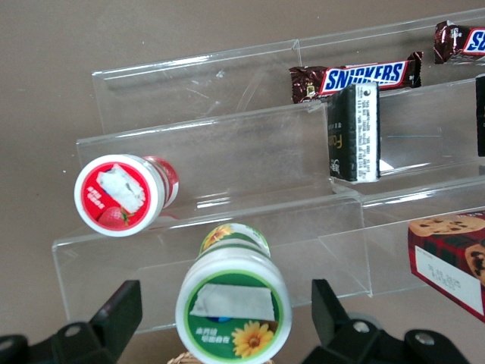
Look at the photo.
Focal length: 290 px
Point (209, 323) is 23.6 centimeters above the table.
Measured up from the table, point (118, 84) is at 0.0 centimeters.
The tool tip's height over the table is 21.1 centimeters.
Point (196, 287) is 23.5 centimeters above the table.
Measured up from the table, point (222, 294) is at 23.5 centimeters.
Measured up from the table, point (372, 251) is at 14.9 centimeters.
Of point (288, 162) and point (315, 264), point (288, 162) is lower.
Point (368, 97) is 14.5 centimeters above the table.
